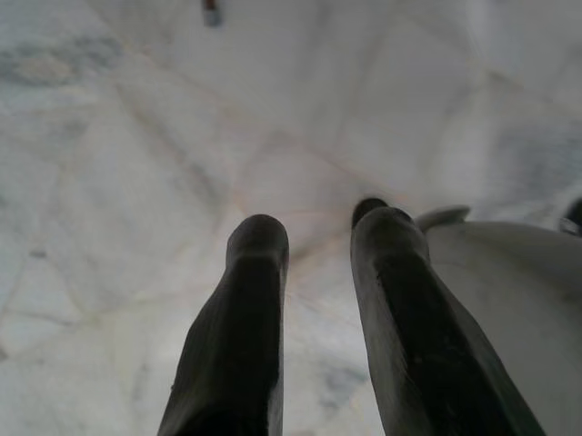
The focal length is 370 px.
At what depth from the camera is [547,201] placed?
573 millimetres

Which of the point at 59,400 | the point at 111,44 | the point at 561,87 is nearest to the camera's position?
the point at 561,87

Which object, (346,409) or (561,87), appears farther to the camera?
(346,409)

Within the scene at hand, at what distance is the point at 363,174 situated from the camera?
59.5cm

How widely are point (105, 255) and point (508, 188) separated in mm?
691

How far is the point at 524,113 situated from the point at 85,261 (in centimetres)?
77.7

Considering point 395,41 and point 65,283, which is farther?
point 65,283

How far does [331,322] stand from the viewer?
62.8 cm

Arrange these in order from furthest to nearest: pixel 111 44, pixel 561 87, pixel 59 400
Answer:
pixel 59 400, pixel 111 44, pixel 561 87

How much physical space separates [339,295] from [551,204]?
36.1cm

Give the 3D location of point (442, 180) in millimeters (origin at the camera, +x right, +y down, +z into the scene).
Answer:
(235, -59, 583)

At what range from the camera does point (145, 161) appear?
25.04 inches

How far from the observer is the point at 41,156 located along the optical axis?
0.662 meters

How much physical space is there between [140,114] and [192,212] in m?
0.187

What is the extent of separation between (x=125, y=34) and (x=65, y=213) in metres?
0.333

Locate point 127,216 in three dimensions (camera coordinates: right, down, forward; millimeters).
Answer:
(-291, -2, 652)

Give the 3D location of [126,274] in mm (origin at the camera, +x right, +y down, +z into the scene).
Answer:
(-299, 103, 666)

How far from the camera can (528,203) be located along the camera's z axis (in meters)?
0.575

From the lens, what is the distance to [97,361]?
696 mm

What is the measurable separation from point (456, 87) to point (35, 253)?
2.577ft

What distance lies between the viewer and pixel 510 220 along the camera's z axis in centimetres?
58.1

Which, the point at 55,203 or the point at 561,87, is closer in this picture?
the point at 561,87

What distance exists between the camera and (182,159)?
2.060 ft
